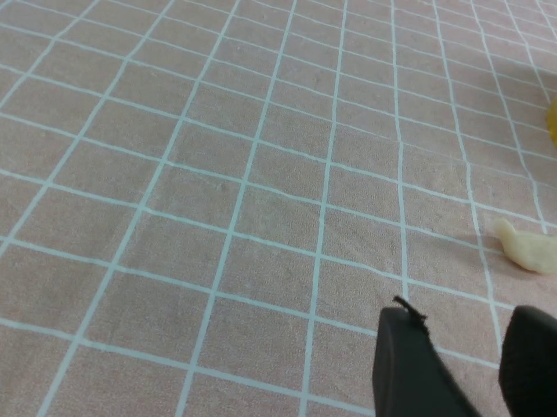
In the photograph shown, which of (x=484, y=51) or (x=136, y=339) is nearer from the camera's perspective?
(x=136, y=339)

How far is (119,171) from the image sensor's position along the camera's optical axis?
0.903 ft

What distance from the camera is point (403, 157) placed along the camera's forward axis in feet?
1.168

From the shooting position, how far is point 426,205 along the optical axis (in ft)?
1.071

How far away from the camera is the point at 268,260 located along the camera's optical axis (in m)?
0.262

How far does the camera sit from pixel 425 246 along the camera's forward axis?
11.83 inches

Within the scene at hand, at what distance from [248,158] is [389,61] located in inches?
8.08

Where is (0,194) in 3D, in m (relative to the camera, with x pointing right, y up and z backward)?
(-0.131, 0.007, -0.243)

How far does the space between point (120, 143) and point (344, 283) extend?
0.145m

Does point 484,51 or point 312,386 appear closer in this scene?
point 312,386

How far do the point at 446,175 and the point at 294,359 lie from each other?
189 mm

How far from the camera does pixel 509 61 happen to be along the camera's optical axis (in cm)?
52.6

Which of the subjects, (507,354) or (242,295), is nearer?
(507,354)

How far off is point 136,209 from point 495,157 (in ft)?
0.871

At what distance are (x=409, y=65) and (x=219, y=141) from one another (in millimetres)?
222

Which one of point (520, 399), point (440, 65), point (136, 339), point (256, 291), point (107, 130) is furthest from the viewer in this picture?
point (440, 65)

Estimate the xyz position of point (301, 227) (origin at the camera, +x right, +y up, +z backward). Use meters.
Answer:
(0.013, -0.010, -0.285)

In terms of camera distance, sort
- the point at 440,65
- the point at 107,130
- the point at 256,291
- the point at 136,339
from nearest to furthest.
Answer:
the point at 136,339
the point at 256,291
the point at 107,130
the point at 440,65

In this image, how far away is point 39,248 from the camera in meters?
0.228

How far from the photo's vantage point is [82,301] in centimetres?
21.6

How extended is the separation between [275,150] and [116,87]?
4.21 inches

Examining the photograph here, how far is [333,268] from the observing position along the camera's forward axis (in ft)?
0.885

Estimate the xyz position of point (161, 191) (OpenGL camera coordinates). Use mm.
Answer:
(-62, 9, -274)
